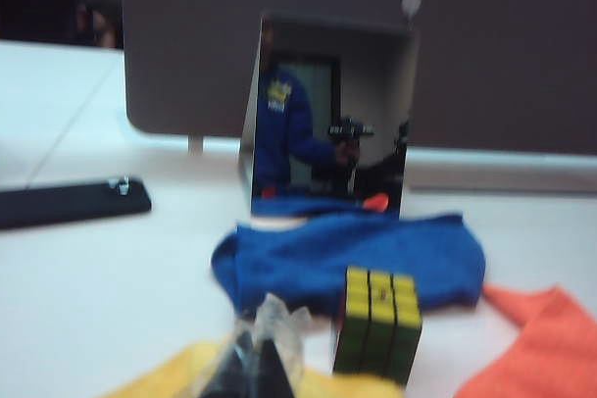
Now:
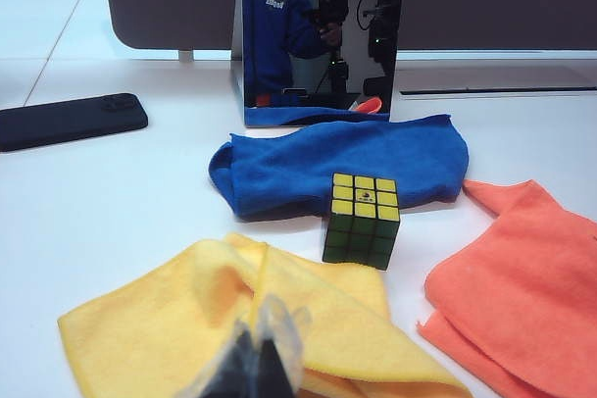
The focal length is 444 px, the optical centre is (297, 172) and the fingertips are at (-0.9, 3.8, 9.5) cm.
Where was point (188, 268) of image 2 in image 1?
[181, 376]
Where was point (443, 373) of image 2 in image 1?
out of view
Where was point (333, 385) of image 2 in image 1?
out of view
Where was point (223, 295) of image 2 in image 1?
out of view
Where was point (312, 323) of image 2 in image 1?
out of view
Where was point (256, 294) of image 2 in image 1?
out of view
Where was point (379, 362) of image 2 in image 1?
out of view
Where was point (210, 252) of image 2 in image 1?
[207, 358]
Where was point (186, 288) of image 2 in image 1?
out of view
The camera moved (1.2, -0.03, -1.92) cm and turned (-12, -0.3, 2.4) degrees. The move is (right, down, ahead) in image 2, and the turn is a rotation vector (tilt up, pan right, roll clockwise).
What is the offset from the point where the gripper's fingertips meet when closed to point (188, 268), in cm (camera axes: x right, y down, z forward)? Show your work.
Same point in image 1: (181, 376)
Lens distortion: small
Corrected for the turn = (181, 376) rotated by (12, 0.3, -2.4) degrees = (198, 276)
Disparity in x = 198 - 188 = 10 px
Pixels from centre = 198 - 297 = -99 px
Depth = (focal length × move right - pixels from centre × move ahead) / disparity = (444 × 1.2 - (-99) × (-1.92)) / 10 = (532.8 - 190.08) / 10 = 342.72 / 10 = 34.3 cm
Right of the camera = (x - centre x) × depth / focal length = (188 - 297) × 34.3 / 444 = -8.4 cm
Down from the camera = (y - centre y) × depth / focal length = (268 - 172) × 34.3 / 444 = 7.4 cm
Offset = (right, down, depth) - fingertips = (-8.4, 7.4, 34.3) - (-0.9, 3.8, 9.5) = (-7.5, 3.6, 24.8) cm
Between the fingers? no
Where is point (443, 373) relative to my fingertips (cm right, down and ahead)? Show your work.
Same point in image 1: out of view, so can't triangulate
Depth by eye ≈ 26.0 cm
Right of the camera = (x - centre x) × depth / focal length = (443 - 297) × 26.0 / 444 = 8.5 cm
Down from the camera = (y - centre y) × depth / focal length = (373 - 172) × 26.0 / 444 = 11.8 cm
Offset = (right, down, depth) - fingertips = (8.5, 11.8, 26.0) - (-0.9, 3.8, 9.5) = (9.4, 8.0, 16.5) cm
Between the fingers? no
